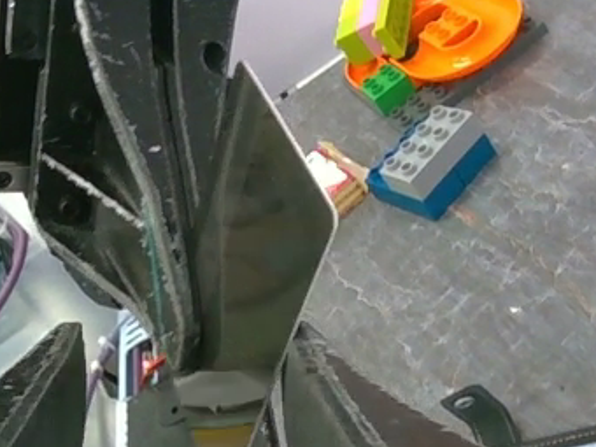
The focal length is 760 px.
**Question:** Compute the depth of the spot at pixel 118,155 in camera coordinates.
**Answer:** Approximately 20.2 centimetres.

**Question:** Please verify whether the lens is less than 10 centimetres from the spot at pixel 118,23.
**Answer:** No.

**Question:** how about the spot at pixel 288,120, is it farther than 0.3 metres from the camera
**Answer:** Yes.

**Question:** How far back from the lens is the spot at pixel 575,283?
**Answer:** Approximately 43.3 centimetres.

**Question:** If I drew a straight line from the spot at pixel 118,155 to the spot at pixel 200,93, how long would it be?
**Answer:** Approximately 2.8 centimetres.

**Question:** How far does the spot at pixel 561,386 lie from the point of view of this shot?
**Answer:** Approximately 39.7 centimetres.

